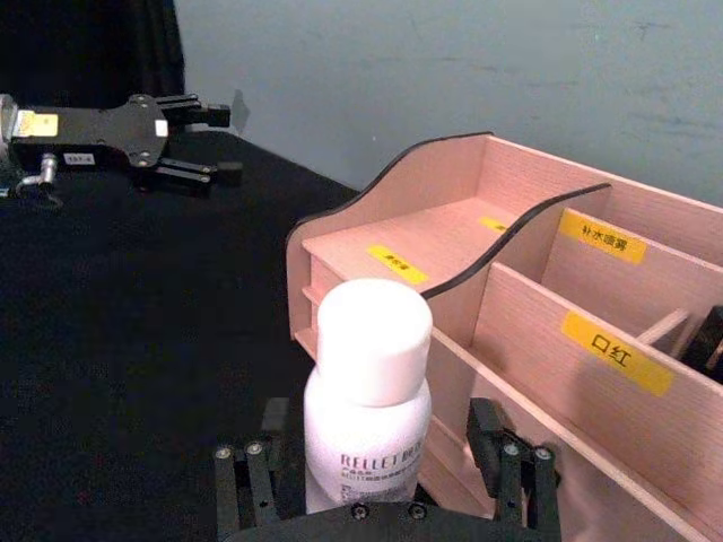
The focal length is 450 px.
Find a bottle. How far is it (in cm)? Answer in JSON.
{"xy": [367, 403], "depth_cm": 13.3}
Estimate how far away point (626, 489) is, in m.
0.147
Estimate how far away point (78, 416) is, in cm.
26.9
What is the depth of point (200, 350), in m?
0.324
